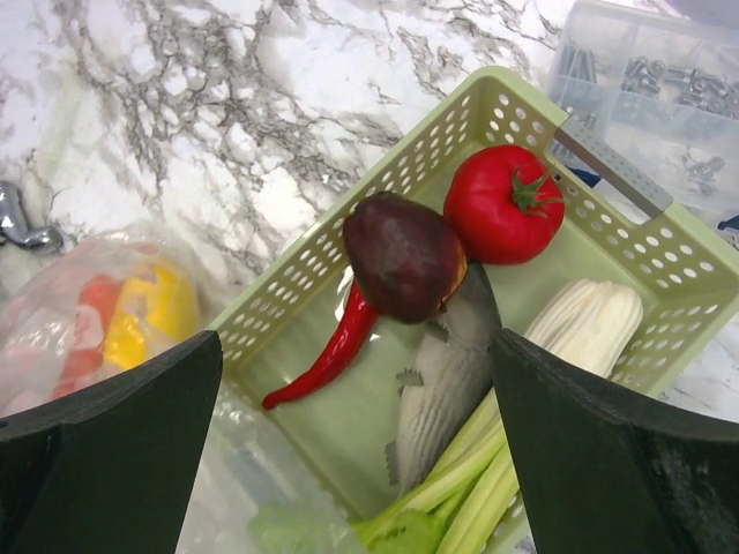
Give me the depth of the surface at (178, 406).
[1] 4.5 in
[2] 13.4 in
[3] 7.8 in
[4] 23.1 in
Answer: 1
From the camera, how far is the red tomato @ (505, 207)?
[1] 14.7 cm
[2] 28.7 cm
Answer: 2
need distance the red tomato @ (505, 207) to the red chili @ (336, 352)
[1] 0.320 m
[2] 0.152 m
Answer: 2
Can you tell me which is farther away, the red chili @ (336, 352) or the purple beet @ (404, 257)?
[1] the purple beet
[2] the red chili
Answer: 2
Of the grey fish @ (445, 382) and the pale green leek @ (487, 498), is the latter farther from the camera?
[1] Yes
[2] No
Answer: 2
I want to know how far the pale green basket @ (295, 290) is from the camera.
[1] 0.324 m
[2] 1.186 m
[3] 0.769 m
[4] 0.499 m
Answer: 1
